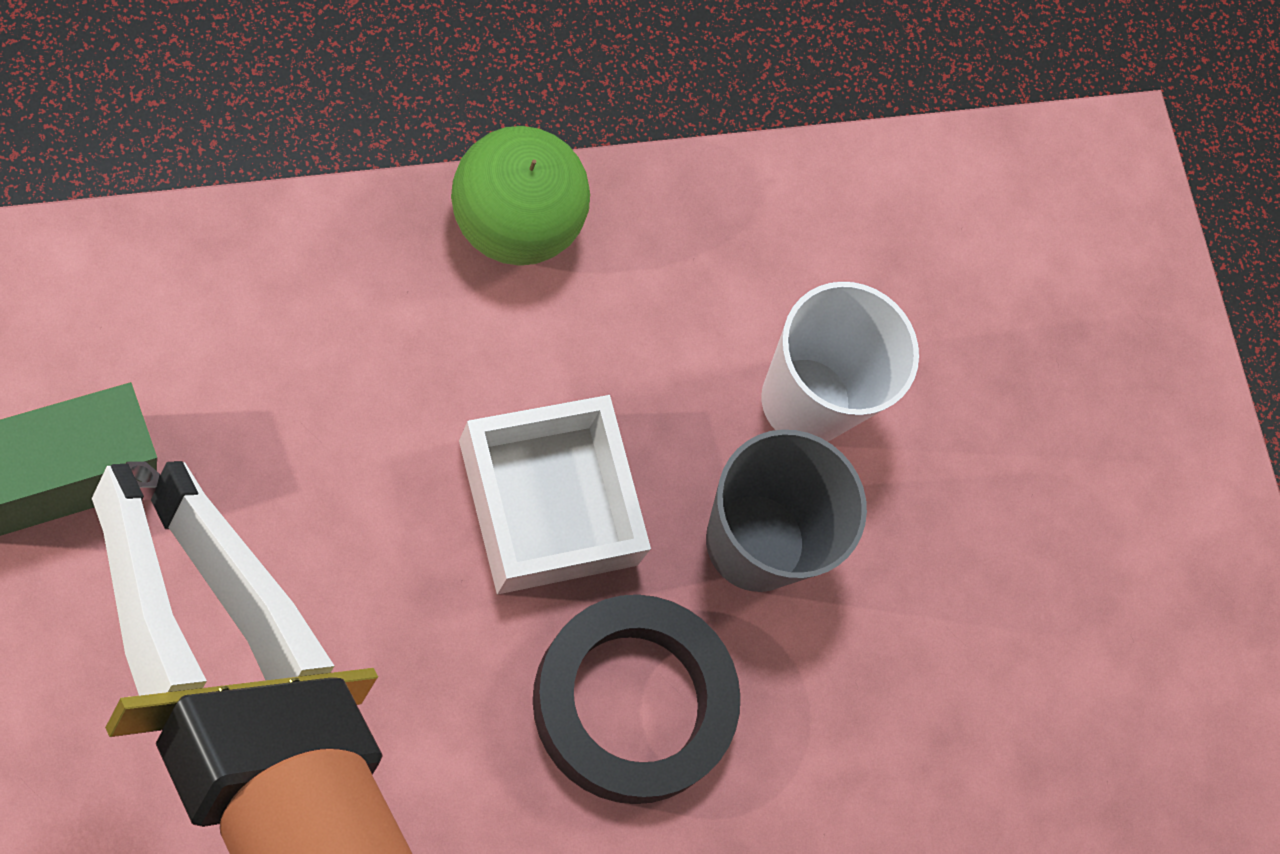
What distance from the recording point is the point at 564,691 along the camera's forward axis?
127.0 centimetres

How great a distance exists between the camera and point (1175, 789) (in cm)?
135.3

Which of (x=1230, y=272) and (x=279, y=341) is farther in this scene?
(x=1230, y=272)

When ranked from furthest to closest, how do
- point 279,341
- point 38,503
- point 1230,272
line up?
point 1230,272 > point 279,341 > point 38,503

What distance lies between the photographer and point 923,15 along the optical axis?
2.329 m

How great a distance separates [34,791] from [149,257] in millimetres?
313

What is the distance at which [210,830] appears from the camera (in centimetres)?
123.0

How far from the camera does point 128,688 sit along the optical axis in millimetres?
1244

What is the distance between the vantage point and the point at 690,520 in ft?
4.408

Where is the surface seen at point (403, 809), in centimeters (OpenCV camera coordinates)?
(-12.9, 20.9, 125.5)

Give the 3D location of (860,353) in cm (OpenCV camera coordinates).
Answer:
(13.0, -4.3, 136.0)

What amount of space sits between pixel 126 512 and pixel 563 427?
375 mm

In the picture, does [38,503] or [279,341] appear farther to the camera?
[279,341]

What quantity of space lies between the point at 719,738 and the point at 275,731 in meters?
0.391

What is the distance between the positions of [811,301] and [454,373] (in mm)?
212

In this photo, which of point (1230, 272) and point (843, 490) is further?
point (1230, 272)

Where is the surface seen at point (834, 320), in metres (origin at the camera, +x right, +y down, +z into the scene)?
(0.114, -0.062, 1.345)

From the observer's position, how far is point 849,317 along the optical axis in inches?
52.74

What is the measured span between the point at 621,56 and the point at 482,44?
13.7 cm

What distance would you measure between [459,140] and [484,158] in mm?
871

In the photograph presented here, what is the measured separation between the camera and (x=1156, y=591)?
1.392m

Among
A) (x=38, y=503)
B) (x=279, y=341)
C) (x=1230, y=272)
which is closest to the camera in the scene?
(x=38, y=503)

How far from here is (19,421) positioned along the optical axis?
4.003 feet
